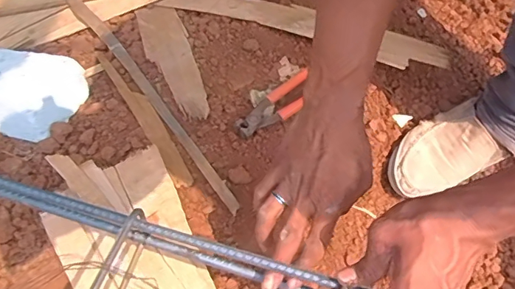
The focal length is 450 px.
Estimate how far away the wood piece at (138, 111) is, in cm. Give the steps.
Opposite edges: (104, 53), (188, 186)
Real span ≈ 23.0 cm
Span in the image = √((188 - 104)² + (186 - 53)²) = 157 px
Depth = focal length · real span / span in the image = 450 · 23.0 / 157 = 65.9 cm
